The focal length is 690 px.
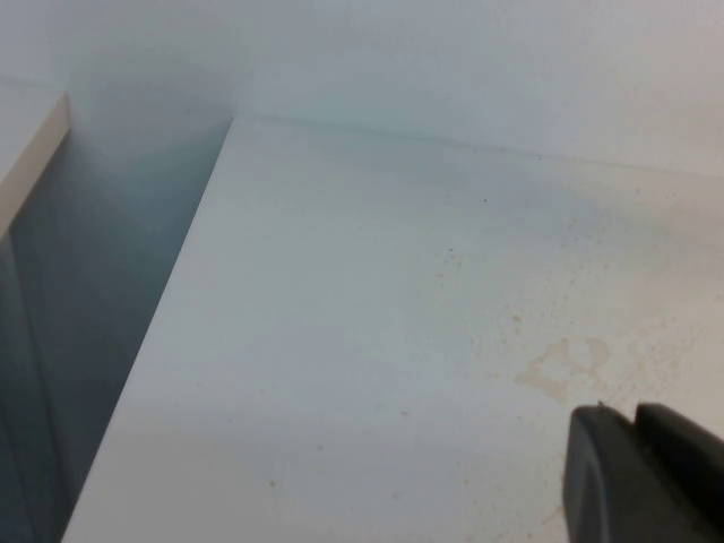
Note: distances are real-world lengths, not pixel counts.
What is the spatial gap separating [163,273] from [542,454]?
0.46 meters

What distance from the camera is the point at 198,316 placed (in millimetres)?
392

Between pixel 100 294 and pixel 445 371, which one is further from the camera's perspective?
pixel 100 294

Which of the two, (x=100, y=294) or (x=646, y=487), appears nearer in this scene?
(x=646, y=487)

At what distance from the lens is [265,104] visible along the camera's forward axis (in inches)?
22.98

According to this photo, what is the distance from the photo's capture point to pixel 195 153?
609 mm

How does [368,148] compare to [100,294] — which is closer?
[368,148]

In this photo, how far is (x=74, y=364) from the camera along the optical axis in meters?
0.76

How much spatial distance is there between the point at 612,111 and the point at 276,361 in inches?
14.88

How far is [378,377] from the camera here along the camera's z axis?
0.37 m

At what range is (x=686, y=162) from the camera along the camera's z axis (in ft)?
1.98

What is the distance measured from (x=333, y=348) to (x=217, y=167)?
0.684 ft

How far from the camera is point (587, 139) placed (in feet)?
1.95

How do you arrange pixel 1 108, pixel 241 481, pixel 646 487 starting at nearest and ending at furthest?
pixel 646 487
pixel 241 481
pixel 1 108

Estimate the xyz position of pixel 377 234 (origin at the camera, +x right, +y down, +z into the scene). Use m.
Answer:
(0.009, -0.030, 0.478)

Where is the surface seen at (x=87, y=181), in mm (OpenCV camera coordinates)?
(-250, -87, 625)

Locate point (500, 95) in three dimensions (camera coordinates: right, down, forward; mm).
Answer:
(112, -151, 572)

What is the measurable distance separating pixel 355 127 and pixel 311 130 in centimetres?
3.8

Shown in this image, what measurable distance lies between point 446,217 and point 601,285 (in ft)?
0.39

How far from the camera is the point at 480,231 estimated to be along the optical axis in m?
0.50

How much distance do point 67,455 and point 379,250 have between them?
1.887 feet

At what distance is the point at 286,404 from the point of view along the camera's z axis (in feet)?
1.14

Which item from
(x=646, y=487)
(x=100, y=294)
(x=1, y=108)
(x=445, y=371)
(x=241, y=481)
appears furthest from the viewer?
(x=100, y=294)
